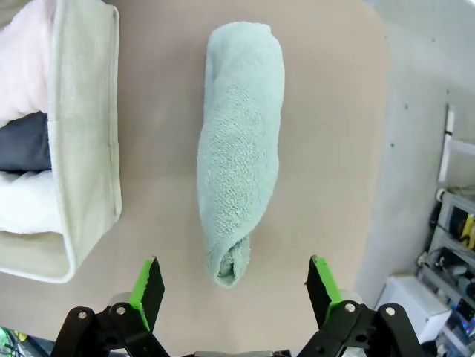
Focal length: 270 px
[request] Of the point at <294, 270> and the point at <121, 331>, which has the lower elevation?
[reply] the point at <294, 270>
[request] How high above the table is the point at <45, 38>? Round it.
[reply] ~13cm
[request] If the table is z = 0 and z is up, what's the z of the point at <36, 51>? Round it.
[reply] ~13cm
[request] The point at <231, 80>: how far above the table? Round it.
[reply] ~9cm
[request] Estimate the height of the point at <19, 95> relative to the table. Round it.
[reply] ~12cm
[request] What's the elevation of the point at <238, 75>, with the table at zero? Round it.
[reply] ~9cm
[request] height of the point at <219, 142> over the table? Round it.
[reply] ~14cm
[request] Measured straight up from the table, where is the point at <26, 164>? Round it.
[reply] ~8cm
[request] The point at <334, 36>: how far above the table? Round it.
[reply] ~0cm
